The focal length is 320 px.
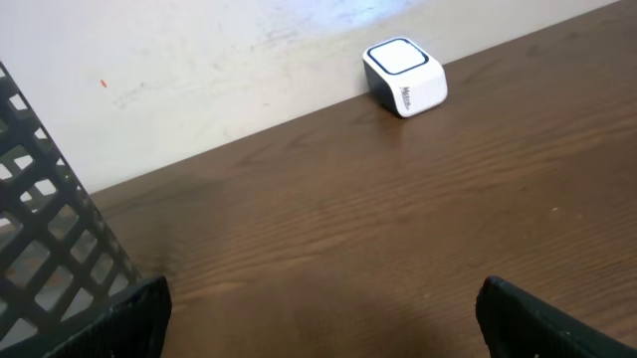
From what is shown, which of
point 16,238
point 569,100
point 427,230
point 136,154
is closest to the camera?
point 16,238

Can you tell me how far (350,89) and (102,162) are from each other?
467 mm

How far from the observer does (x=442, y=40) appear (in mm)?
603

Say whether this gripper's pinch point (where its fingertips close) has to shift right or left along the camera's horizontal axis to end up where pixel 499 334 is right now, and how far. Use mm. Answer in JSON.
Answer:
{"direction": "right", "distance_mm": 48}

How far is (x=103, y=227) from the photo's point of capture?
0.246 meters

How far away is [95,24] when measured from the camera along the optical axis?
467mm

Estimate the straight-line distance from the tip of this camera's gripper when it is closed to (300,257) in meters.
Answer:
0.236

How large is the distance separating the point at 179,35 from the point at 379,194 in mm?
396

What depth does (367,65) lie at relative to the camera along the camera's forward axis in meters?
0.508

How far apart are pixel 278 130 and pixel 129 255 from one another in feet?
1.011

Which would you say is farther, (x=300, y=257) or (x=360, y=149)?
(x=360, y=149)

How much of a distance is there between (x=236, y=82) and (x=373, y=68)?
0.767ft

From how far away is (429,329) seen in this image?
23.5 centimetres

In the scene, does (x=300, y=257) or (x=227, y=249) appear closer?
(x=300, y=257)

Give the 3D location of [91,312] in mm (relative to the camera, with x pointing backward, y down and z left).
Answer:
(-70, 29, 51)

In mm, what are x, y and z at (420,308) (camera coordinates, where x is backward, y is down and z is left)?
(-250, 100, -77)

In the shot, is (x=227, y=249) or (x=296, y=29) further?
(x=296, y=29)

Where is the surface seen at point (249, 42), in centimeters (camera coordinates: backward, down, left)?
(-52.7, -22.5, 11.7)

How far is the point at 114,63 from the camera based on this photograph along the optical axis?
497 mm

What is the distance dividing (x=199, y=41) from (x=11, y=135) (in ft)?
1.238

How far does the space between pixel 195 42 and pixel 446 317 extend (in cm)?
51.1

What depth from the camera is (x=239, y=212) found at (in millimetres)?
418

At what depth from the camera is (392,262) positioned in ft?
0.958

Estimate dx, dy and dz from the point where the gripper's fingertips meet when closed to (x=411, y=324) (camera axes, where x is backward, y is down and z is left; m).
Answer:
(-0.146, 0.075, -0.069)

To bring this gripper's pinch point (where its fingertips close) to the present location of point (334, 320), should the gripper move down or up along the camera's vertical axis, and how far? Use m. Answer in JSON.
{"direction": "down", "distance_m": 0.081}

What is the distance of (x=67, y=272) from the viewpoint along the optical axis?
20.5cm

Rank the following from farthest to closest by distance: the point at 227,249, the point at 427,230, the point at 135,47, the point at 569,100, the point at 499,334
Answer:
1. the point at 135,47
2. the point at 569,100
3. the point at 227,249
4. the point at 427,230
5. the point at 499,334
